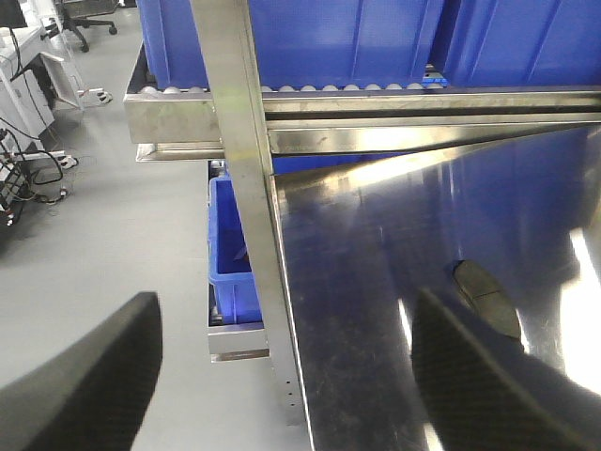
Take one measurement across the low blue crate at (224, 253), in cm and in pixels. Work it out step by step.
Real size ≈ 34.4 cm
Edge pixels: (209, 185), (241, 322)
Size in pixels = √((241 − 209)² + (322 − 185)²) = 141 px
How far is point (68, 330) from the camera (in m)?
1.506
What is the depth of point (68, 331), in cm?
150.3
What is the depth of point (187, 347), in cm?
139.7
